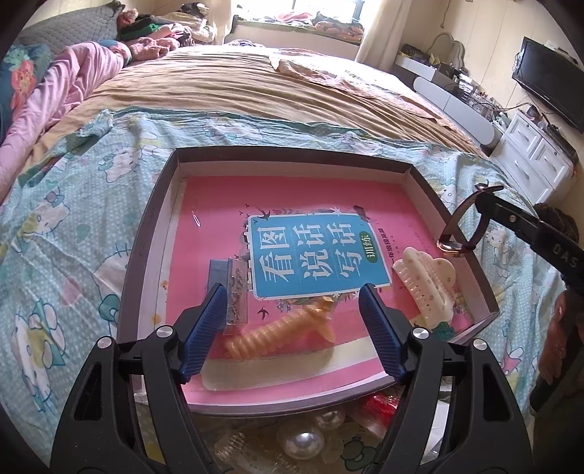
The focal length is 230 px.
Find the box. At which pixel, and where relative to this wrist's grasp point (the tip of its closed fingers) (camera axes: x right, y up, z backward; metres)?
(292,155), offset (0.001, 0.121, -0.109)

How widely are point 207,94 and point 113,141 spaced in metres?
0.246

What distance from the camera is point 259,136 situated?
31.2 centimetres

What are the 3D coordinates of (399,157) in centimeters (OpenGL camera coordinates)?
(18.9, 13.1, -34.5)

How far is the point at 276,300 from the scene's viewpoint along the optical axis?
161 mm

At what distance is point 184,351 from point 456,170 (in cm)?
50.5

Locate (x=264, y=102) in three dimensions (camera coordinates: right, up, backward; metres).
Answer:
(-0.058, 0.277, -0.417)

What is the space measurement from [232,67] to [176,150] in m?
0.679

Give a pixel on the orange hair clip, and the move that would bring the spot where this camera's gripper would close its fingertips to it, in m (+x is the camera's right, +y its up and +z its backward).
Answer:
[281, 330], offset (-0.006, -0.027, -0.002)

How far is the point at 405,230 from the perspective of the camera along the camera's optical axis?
0.235 meters

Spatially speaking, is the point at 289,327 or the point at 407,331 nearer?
the point at 407,331

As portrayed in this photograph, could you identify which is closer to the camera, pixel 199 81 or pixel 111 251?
pixel 111 251

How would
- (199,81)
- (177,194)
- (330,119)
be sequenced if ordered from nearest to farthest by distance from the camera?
(177,194) → (330,119) → (199,81)

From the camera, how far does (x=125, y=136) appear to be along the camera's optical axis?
27.8 centimetres

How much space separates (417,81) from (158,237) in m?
2.531

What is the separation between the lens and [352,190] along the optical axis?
26.3cm

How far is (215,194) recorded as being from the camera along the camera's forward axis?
0.717ft

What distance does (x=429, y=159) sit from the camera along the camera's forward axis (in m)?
0.372

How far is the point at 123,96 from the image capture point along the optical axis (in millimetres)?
391
